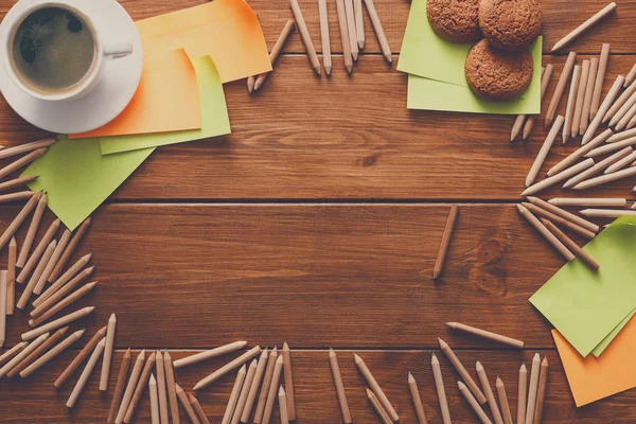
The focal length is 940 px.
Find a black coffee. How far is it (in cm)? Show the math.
Position in the image: (53, 49)
Endpoints: (31, 86), (74, 15)
Size in pixels = sqrt((74 - 31)^2 + (86 - 15)^2) = 83 px
True size: about 7.6 cm
Distance = focal length * true size / size in pixels = 940 * 7.6 / 83 = 86.1 cm
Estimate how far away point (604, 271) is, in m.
0.932
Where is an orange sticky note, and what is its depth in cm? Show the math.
Position in the image: (158, 100)
Endpoints: (69, 138), (194, 72)
Size in pixels = sqrt((194 - 69)^2 + (138 - 72)^2) = 141 px
True size: about 13.8 cm
Distance = focal length * true size / size in pixels = 940 * 13.8 / 141 = 92.0 cm
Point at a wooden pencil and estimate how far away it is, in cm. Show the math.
Position in the image: (487, 334)
Endpoints: (446, 322), (523, 346)
Size in pixels = sqrt((523 - 446)^2 + (346 - 322)^2) = 81 px
True size: about 7.9 cm
Distance = focal length * true size / size in pixels = 940 * 7.9 / 81 = 91.7 cm
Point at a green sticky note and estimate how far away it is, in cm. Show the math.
Position in the image: (208, 117)
Endpoints: (102, 154), (223, 92)
Size in pixels = sqrt((223 - 102)^2 + (154 - 92)^2) = 136 px
True size: about 13.2 cm
Distance = focal length * true size / size in pixels = 940 * 13.2 / 136 = 91.2 cm
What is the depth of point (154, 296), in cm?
92.8
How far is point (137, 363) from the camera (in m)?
0.919
